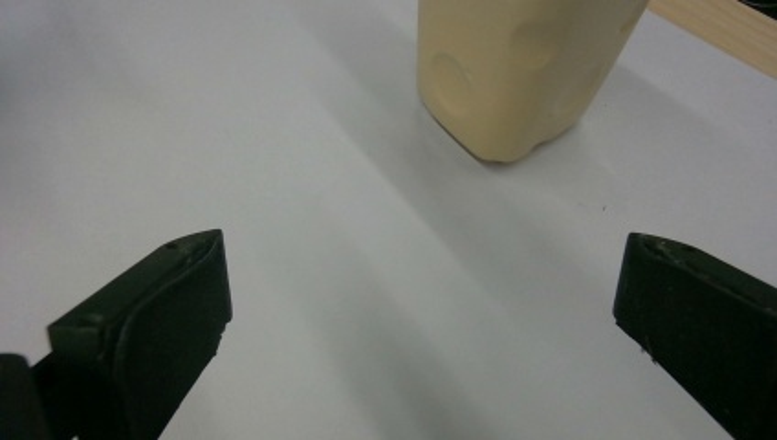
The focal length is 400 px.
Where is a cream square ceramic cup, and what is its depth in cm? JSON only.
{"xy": [515, 55], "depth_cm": 15.9}
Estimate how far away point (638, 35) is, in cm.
27.5
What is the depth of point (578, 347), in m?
0.179
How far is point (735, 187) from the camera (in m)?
0.214
